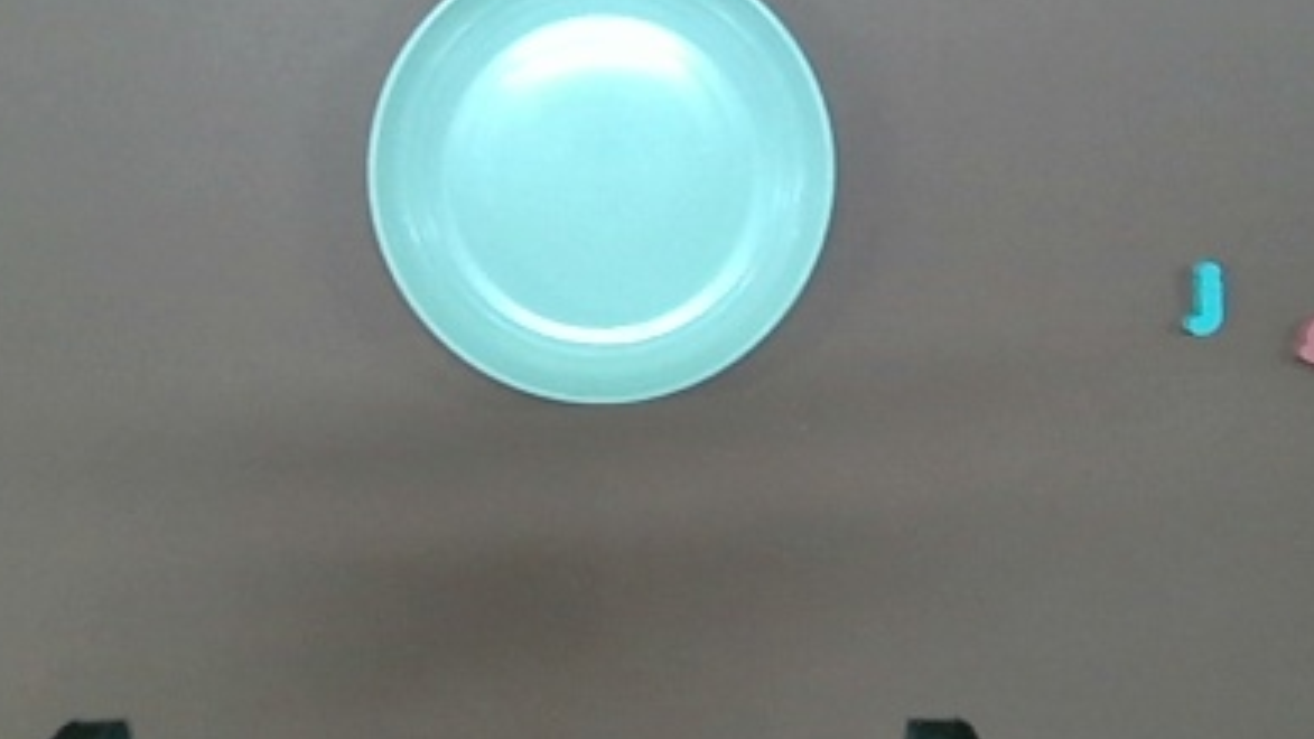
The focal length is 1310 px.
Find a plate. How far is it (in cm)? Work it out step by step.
Location: (599, 132)
Edges: (371, 171), (831, 171)
Size in the image = 831 - 371 = 460 px
Actual size ≈ 19.6 cm
Depth = focal length * actual size / size in the image = 1310 * 19.6 / 460 = 55.8 cm
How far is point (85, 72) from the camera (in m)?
0.57
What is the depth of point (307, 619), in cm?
59.5
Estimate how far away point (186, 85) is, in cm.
56.8
